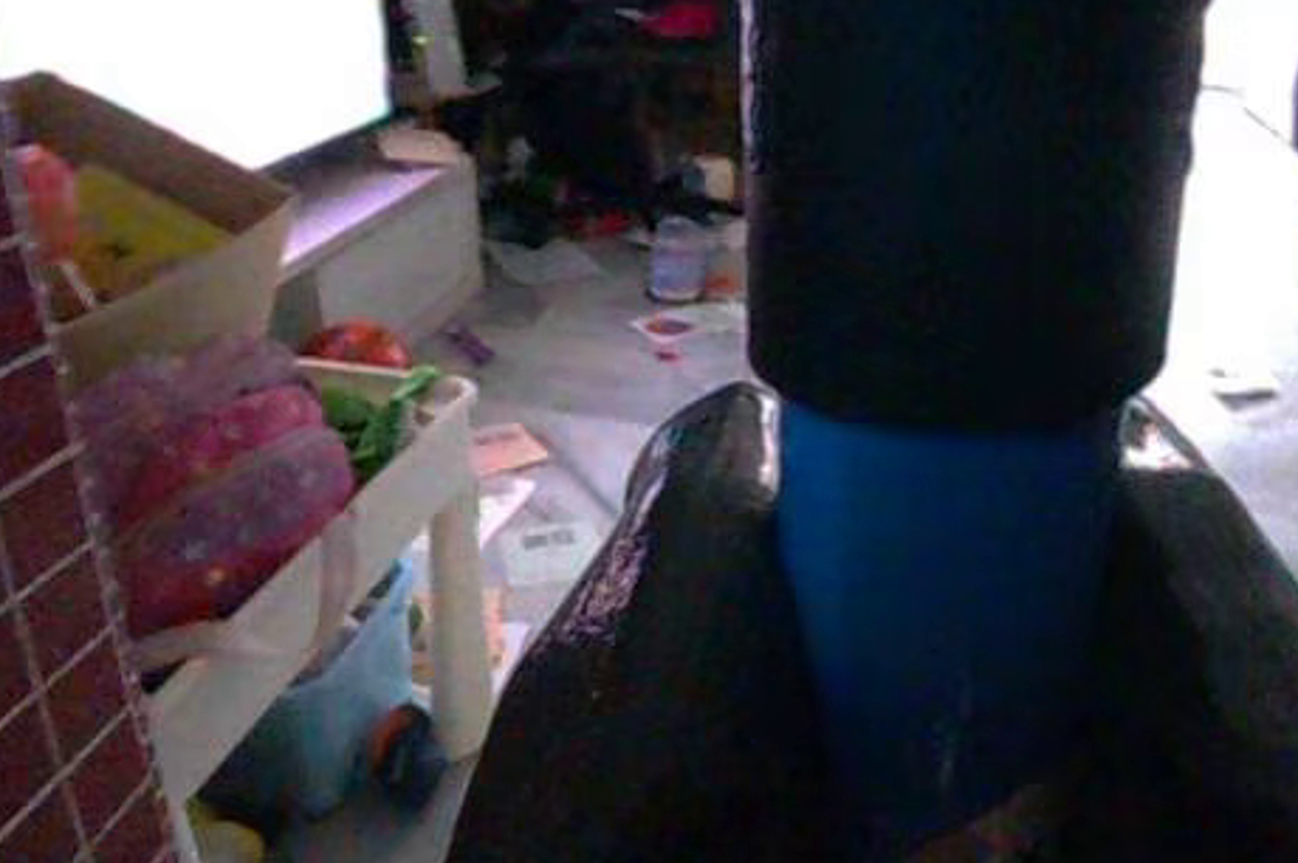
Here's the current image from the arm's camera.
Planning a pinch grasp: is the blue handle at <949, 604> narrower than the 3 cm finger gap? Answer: yes
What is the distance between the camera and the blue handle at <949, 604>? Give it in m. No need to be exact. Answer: It's roughly 0.06 m from the lens.
